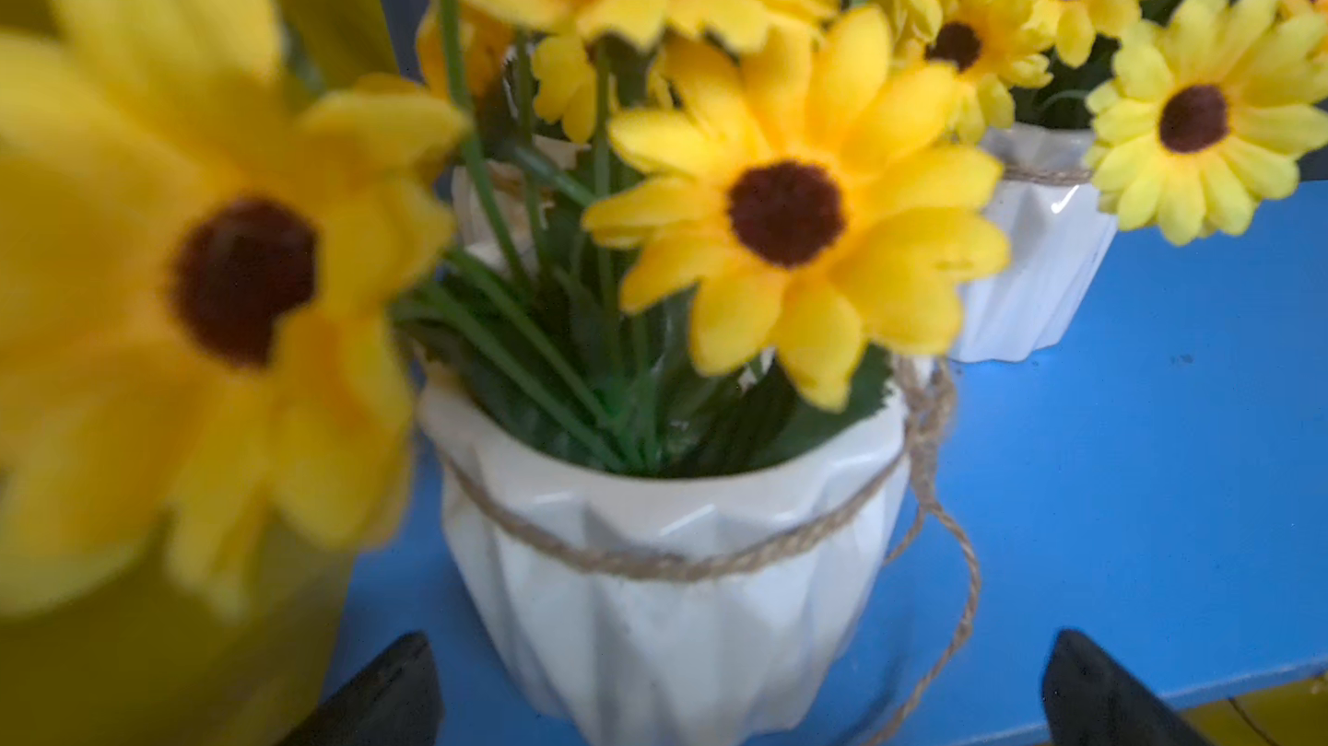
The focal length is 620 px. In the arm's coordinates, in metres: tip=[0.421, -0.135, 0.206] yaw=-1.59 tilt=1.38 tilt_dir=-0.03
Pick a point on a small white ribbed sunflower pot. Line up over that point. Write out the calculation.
Small white ribbed sunflower pot: pixel (1024, 304)
Where the gripper would land: (736, 672)
Gap right in the image: about 0.094 m
Gap up in the image: about 0.115 m
Image right, in the arm's axes = (cos(yaw), sin(yaw)) = (cos(-1.59), sin(-1.59)) = (-0.019, -1.000)
Image up, in the arm's axes = (-sin(yaw), cos(yaw)) = (1.000, -0.019)
Move = gap right * image right + gap up * image up = 0.094 * (-0.019, -1.000) + 0.115 * (1.000, -0.019) = (0.113, -0.096) m
Target = tip + move = (0.421, -0.135) + (0.113, -0.096) = (0.534, -0.231) m
Distance to move = sqrt(0.113^2 + (-0.096)^2) = 0.148 m
Already lined up (within 0.02 m)? 0.148 >= 0.02, so no
